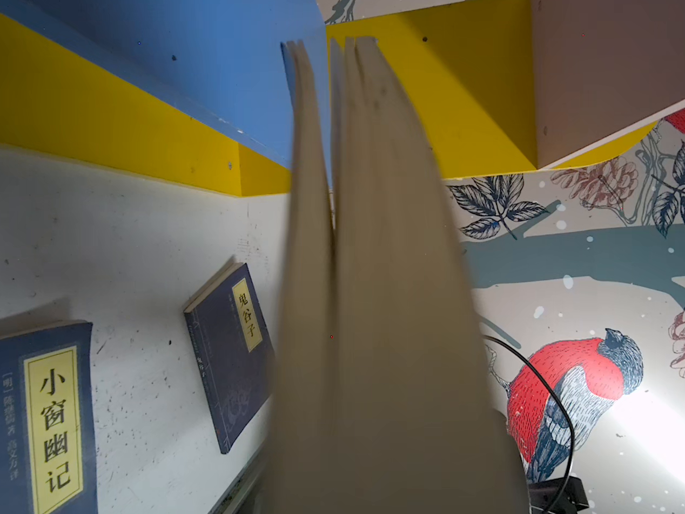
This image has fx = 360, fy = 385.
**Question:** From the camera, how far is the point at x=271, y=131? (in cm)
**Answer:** 26.3

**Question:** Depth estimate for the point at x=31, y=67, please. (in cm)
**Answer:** 22.2

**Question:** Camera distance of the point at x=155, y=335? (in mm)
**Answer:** 341

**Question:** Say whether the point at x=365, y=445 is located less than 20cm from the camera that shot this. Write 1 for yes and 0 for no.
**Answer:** 1

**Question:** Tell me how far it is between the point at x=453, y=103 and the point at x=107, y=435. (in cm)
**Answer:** 47.5

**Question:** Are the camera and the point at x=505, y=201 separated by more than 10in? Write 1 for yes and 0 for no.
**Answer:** 1

